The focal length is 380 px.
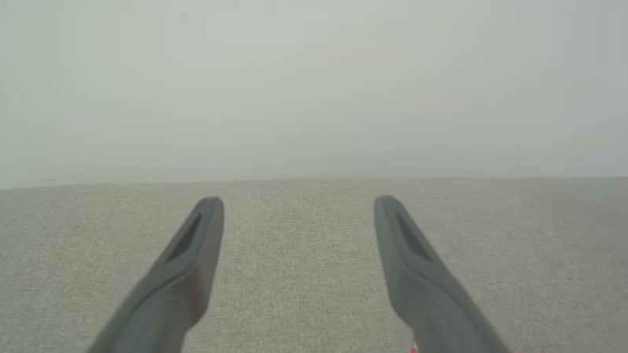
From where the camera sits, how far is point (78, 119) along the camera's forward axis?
1.971ft

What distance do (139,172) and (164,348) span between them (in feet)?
2.115

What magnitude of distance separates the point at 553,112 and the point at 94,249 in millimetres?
720

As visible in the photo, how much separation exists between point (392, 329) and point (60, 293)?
0.808 feet

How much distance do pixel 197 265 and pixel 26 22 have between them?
63.3 cm

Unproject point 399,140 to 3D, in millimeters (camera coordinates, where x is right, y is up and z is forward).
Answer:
(147, 62, 664)

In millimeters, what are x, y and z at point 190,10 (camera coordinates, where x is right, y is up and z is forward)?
(-175, 235, 540)

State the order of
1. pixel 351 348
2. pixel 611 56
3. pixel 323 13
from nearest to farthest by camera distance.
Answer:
pixel 351 348 < pixel 323 13 < pixel 611 56

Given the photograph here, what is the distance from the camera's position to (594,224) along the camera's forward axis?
0.387 m

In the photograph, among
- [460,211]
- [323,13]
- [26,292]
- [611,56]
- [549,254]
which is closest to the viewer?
[26,292]

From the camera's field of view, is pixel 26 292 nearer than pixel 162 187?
Yes

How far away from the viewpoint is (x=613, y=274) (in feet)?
1.039

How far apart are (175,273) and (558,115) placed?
76.1 cm

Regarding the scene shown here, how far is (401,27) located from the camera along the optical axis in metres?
0.578

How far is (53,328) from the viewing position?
0.832 feet

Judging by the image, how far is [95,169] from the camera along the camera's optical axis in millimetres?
644

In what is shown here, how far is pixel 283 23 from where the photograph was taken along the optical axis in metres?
0.559

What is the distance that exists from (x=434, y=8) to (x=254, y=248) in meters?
0.455

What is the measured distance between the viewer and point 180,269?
0.254ft

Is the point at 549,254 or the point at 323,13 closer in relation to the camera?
the point at 549,254

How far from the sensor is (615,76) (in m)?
0.645

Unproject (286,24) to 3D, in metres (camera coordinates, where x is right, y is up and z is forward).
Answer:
(-0.041, 0.222, 0.560)

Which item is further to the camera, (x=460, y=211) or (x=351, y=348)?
(x=460, y=211)
